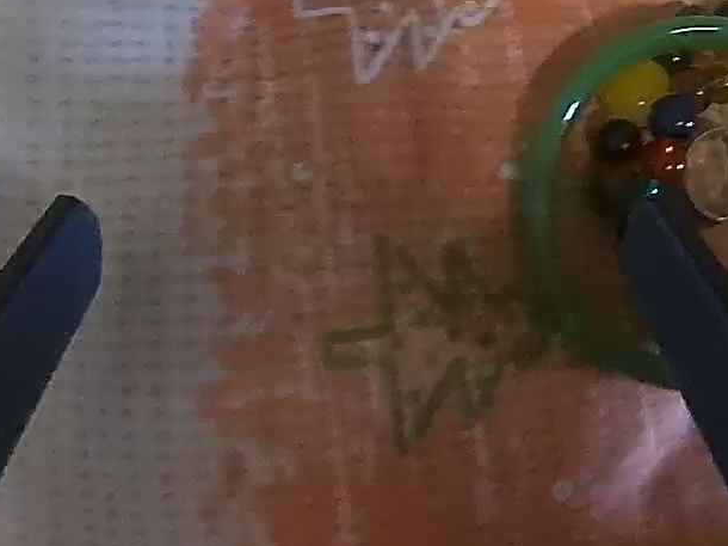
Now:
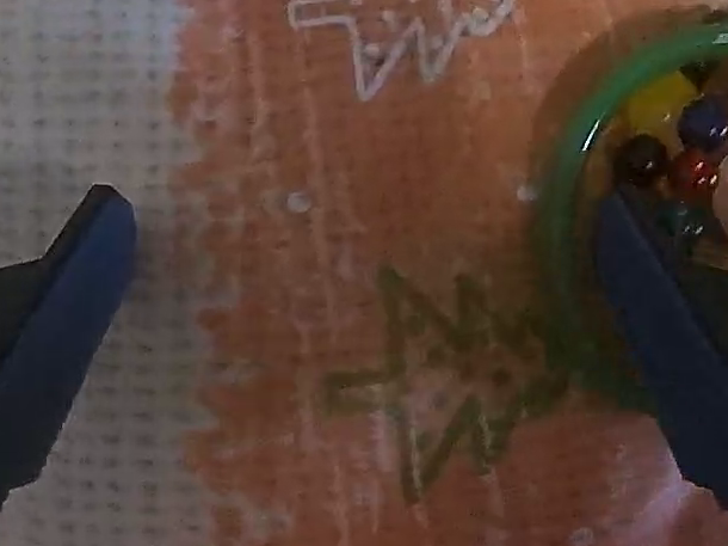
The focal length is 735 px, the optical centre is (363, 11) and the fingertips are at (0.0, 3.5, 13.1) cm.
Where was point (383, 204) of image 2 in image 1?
[379, 177]
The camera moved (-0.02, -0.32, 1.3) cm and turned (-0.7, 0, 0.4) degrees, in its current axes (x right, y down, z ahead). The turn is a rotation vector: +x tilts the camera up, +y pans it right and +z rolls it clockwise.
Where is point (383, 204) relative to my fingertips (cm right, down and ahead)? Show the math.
In image 1: (379, 177)
Lens distortion: small
Without the rotation = (379, 177) rotated by (0.7, 0, -0.4) degrees = (380, 167)
Parallax in y = 167 - 204 = -37 px
Pixels from centre = 167 - 11 = 156 px
Depth = (focal length * move down - pixels from centre * move ahead) / parallax = (735 * (-0.32) - 156 * 1.3) / (-37) = (-235.2 - 202.8) / (-37) = -438 / (-37) = 11.8 cm
Right of the camera = (x - centre x) * depth / focal length = (383 - 363) * 11.8 / 735 = 0.3 cm
Down from the camera = (y - centre y) * depth / focal length = (204 - 11) * 11.8 / 735 = 3.1 cm
Offset = (right, down, depth) - fingertips = (0.3, 3.1, 11.8) - (0.0, 3.5, 13.1) = (0.3, -0.4, -1.3) cm
Between the fingers? yes
